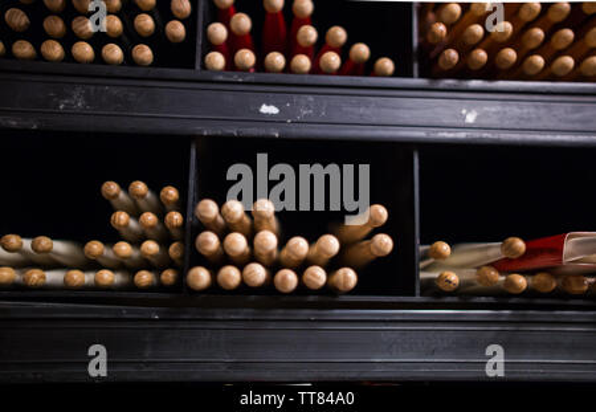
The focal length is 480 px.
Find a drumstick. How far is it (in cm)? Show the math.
Position in the image: (364, 227)
Opposite edges: (338, 239), (386, 209)
Apparent span = √((386 − 338)² + (239 − 209)²) = 57 px
Real span ≈ 3.4 cm
Distance from the camera = focal length × real span / apparent span = 480 × 3.4 / 57 = 28.6 cm
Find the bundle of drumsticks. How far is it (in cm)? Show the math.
Position in the image: (288, 265)
Opposite edges: (198, 249), (388, 252)
Apparent span = √((388 − 198)² + (252 − 249)²) = 190 px
Real span ≈ 11.2 cm
Distance from the camera = focal length × real span / apparent span = 480 × 11.2 / 190 = 28.3 cm
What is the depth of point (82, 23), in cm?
29.2
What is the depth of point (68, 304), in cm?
29.6
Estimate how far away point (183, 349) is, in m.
0.291
